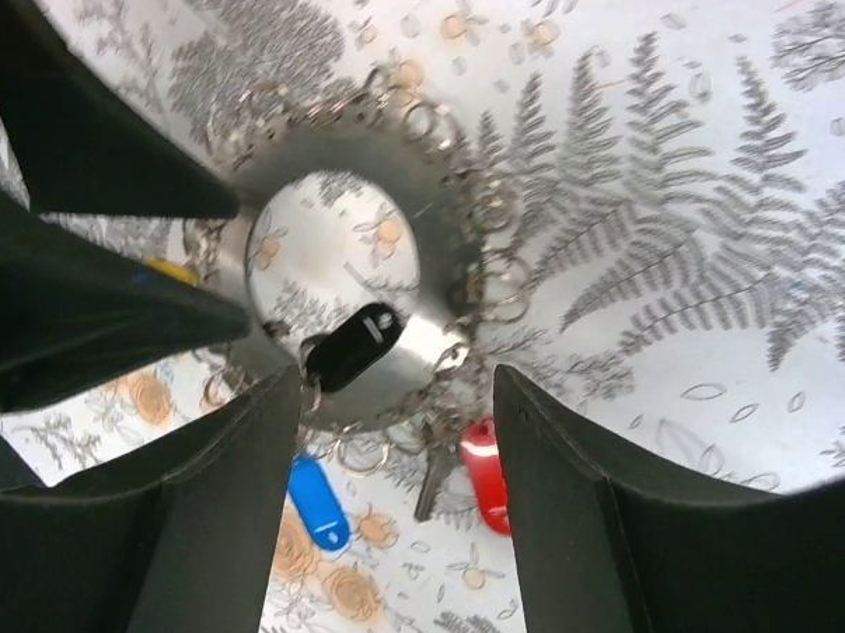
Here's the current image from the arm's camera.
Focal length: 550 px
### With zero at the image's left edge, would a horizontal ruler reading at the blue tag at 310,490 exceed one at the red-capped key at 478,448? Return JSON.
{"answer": "no"}

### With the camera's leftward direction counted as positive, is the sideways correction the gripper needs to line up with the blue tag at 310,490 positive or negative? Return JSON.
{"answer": "positive"}

